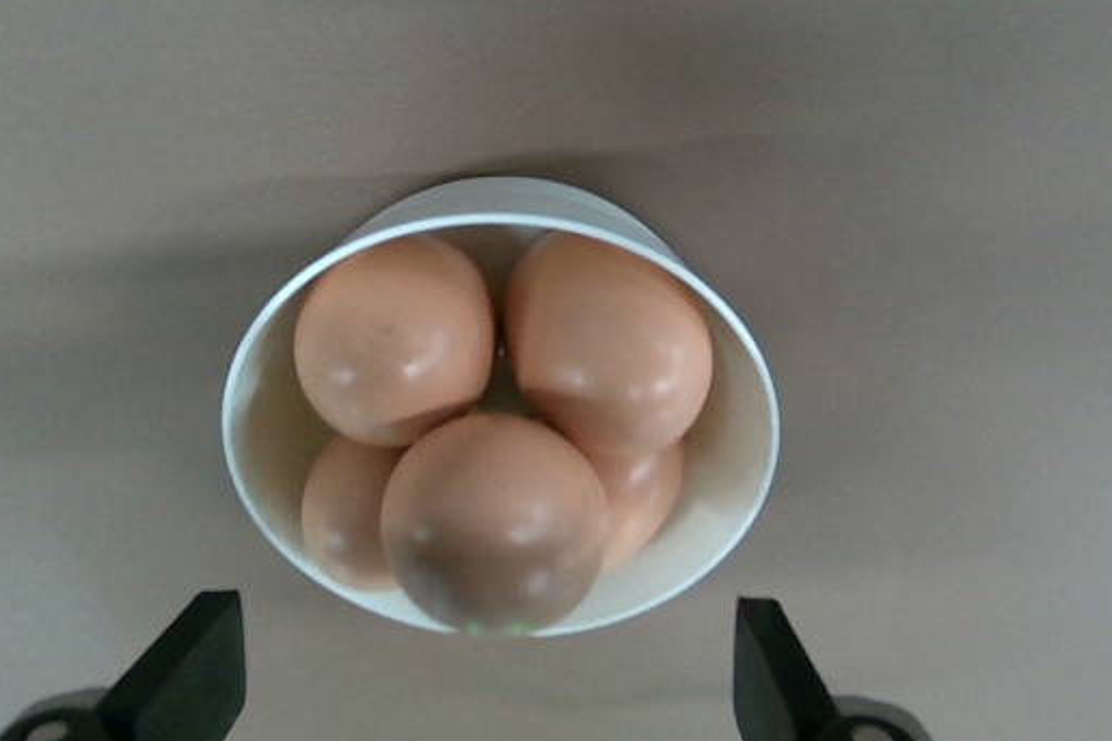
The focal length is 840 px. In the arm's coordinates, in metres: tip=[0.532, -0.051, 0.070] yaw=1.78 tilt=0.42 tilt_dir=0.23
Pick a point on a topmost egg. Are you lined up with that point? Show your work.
Topmost egg: at (495, 519)
Where the gripper would land: (496, 613)
Offset right in the image ≈ 0.000 m
Offset up in the image ≈ 0.019 m
Image right, in the arm's axes = (cos(yaw), sin(yaw)) = (cos(1.78), sin(1.78)) = (-0.208, 0.978)
Image up, in the arm's axes = (-sin(yaw), cos(yaw)) = (-0.978, -0.208)
Move = offset right * image right + offset up * image up = 0.000 * (-0.208, 0.978) + 0.019 * (-0.978, -0.208) = (-0.019, -0.004) m
Goal = tip + move = (0.532, -0.051) + (-0.019, -0.004) = (0.513, -0.055) m
Distance to move = sqrt((-0.019)^2 + (-0.004)^2) = 0.019 m
Lined up (within 0.02 m)? 0.019 < 0.02, so yes
